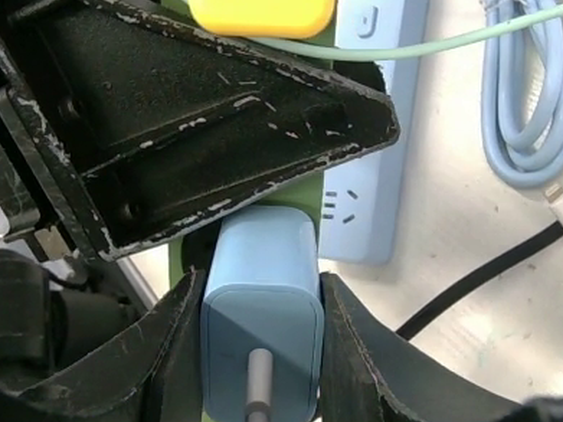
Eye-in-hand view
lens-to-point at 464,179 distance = 29.6 centimetres
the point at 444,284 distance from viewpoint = 29.3 centimetres
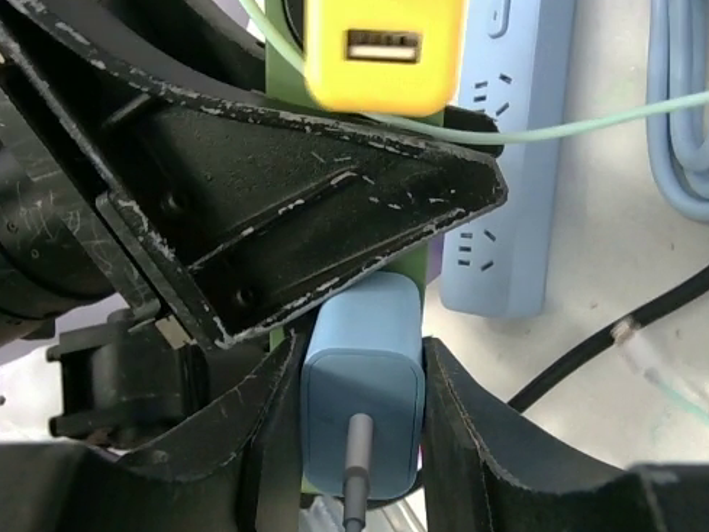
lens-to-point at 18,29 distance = 12.4 centimetres
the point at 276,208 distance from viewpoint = 14.2 centimetres
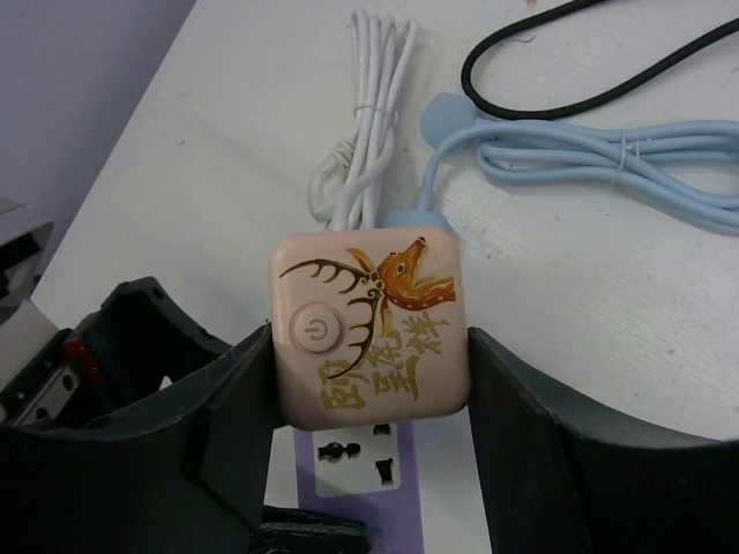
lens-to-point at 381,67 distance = 34.8 centimetres
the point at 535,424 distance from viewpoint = 8.2 centimetres
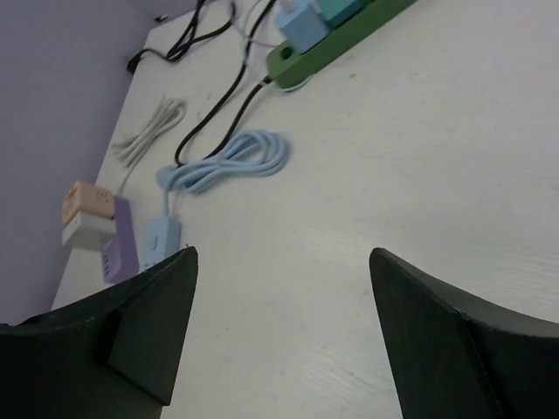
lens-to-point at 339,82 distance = 38.4 centimetres
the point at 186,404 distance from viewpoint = 38.9 centimetres
